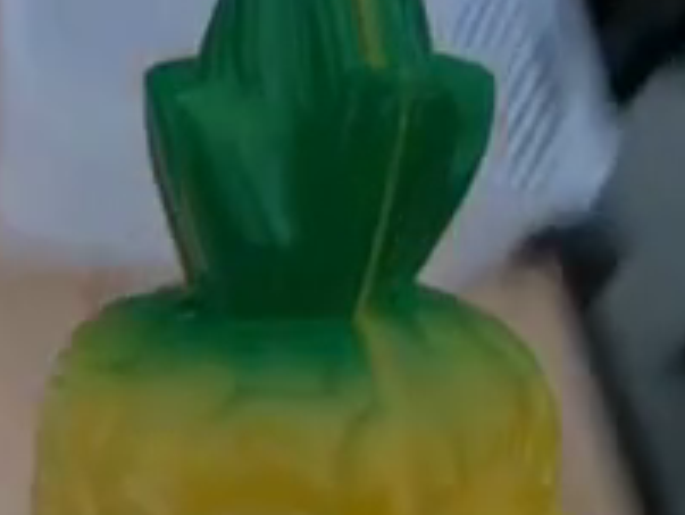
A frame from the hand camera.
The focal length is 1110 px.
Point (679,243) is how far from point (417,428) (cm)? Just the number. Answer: 174.6
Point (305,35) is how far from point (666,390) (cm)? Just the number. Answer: 157.5
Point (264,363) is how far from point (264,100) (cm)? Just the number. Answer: 1.9
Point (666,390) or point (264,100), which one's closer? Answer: point (264,100)
